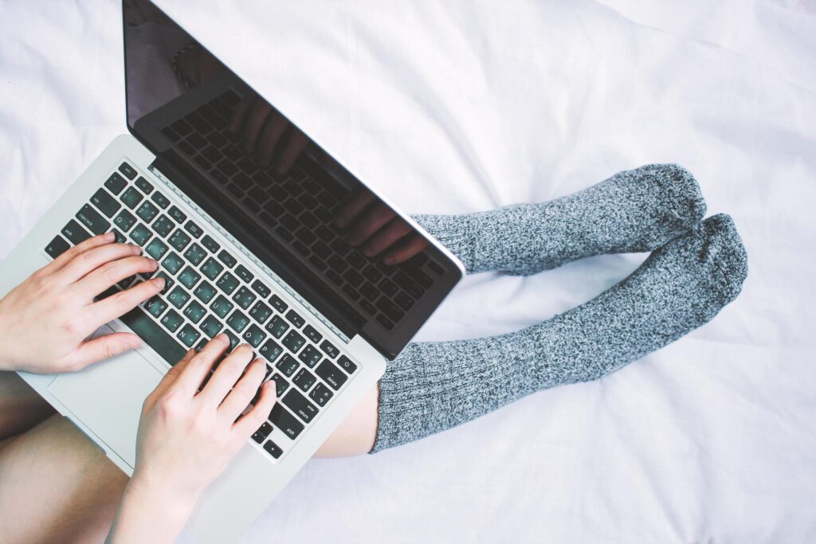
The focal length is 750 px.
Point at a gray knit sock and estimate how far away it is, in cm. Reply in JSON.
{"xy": [565, 338], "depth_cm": 79.0}
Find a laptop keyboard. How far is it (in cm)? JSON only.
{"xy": [211, 303], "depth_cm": 64.9}
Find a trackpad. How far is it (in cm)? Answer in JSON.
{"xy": [110, 397], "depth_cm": 64.7}
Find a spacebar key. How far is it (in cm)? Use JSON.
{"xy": [154, 335], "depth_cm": 64.7}
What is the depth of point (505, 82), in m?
0.86
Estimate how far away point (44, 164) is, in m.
0.81
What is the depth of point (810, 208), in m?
0.82
